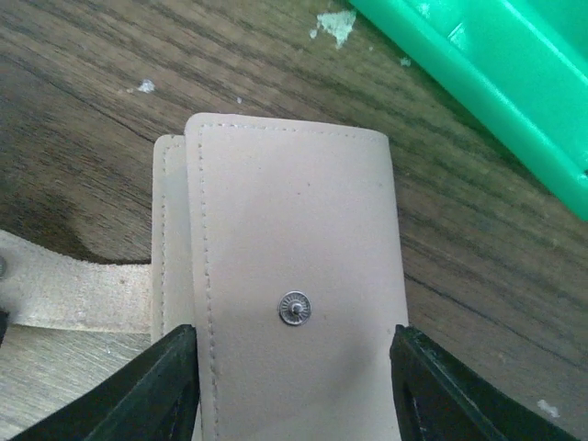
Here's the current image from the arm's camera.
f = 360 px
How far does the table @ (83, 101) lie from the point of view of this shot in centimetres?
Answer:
12 centimetres
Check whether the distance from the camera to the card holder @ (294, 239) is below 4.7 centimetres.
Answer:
nope
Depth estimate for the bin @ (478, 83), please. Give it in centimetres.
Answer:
11 centimetres
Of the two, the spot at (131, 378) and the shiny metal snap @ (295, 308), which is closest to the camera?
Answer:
the spot at (131, 378)
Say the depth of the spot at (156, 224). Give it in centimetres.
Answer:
12 centimetres
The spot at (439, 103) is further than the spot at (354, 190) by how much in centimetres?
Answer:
4 centimetres
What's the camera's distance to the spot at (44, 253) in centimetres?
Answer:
11 centimetres
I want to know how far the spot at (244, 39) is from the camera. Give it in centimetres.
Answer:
14 centimetres
